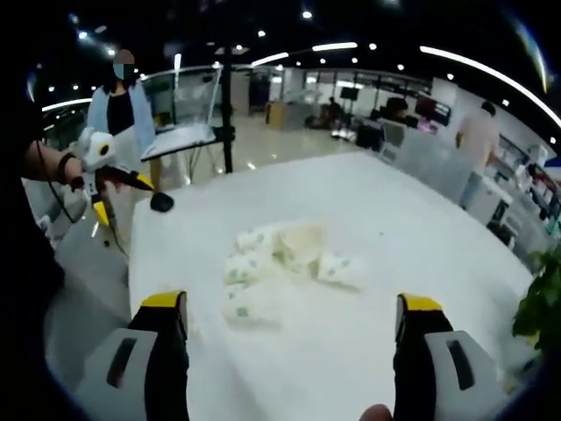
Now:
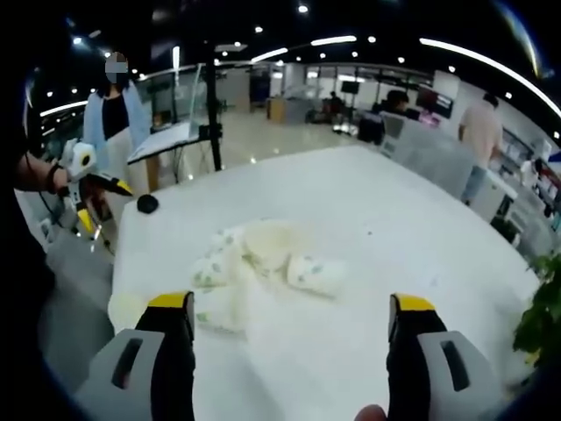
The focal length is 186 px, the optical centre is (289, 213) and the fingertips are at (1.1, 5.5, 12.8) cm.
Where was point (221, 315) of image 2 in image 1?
[263, 307]
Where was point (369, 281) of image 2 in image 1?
[385, 277]
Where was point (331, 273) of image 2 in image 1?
[356, 267]
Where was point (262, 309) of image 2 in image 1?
[294, 302]
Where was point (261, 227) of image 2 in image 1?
[296, 226]
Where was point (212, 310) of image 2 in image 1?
[252, 303]
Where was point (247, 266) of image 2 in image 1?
[277, 262]
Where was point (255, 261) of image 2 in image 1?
[289, 257]
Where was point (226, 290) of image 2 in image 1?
[263, 285]
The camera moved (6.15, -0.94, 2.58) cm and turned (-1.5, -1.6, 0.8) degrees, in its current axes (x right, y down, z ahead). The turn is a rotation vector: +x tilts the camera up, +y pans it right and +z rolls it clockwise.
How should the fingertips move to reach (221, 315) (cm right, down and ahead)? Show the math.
In image 1: (263, 307)
Lens distortion: too large to triangulate
Depth by eye ≈ 20.2 cm
Right of the camera ≈ -8.8 cm
Down from the camera ≈ 13.2 cm
From the fingertips = (right, down, depth) - fingertips = (-8.8, 13.2, 20.2) - (1.1, 5.5, 12.8) = (-9.9, 7.7, 7.4) cm
Between the fingers? no
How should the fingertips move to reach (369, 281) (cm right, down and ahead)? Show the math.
In image 1: (385, 277)
Lens distortion: too large to triangulate
Depth by eye ≈ 30.7 cm
Right of the camera ≈ 14.8 cm
Down from the camera ≈ 12.8 cm
From the fingertips = (right, down, depth) - fingertips = (14.8, 12.8, 30.7) - (1.1, 5.5, 12.8) = (13.7, 7.3, 17.9) cm
Between the fingers? no
